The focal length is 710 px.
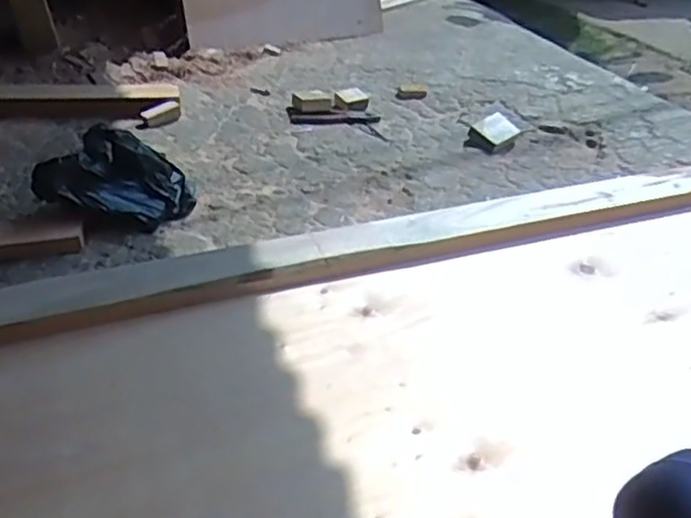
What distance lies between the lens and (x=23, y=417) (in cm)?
73.5

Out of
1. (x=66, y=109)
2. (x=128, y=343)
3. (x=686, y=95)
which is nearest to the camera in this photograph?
(x=128, y=343)

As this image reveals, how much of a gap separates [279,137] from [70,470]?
89.1 cm

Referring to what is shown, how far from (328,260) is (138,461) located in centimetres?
35.6

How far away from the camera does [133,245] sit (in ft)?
3.66

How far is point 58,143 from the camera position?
139.0 centimetres

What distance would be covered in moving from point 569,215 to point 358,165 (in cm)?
44.7

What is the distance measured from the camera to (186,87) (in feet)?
5.12

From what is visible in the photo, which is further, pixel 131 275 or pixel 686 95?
pixel 686 95

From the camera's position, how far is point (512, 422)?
77.1 cm

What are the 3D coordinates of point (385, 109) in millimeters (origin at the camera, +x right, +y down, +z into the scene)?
(88, -330, 1570)

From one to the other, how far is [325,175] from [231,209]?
0.21 meters

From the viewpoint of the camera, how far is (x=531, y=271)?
3.301 ft

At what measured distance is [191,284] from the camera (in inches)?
35.93

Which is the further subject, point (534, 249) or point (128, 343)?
point (534, 249)

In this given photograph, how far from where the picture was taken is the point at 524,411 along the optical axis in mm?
787

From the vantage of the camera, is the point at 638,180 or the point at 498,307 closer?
the point at 498,307

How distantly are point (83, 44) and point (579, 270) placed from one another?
48.64 inches

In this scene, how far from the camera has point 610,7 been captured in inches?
99.94

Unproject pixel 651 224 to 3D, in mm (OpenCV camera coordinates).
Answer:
(480, -54, 1116)

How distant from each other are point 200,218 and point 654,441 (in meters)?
0.77

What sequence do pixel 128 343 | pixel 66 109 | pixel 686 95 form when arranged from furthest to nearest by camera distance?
pixel 686 95
pixel 66 109
pixel 128 343

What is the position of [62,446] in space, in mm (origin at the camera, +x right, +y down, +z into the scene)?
(-284, 189, 715)
